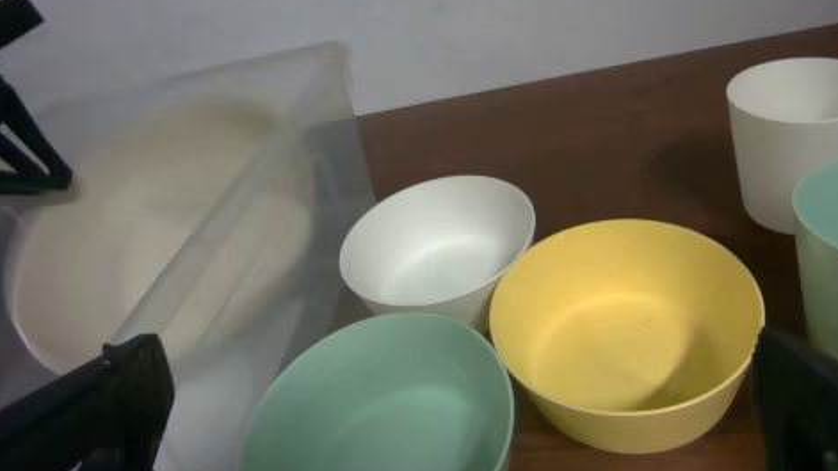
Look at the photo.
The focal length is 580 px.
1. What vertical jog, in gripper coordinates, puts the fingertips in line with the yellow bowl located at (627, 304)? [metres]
down: 0.136 m
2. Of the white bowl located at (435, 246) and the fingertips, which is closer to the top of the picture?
the white bowl located at (435, 246)
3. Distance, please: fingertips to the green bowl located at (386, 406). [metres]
~0.225 m
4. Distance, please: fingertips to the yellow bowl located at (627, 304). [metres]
~0.248 m
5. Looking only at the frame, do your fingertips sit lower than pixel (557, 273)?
yes
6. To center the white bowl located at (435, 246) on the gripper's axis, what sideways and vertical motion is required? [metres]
left: 0.010 m / down: 0.154 m
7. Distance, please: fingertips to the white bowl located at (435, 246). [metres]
~0.309 m
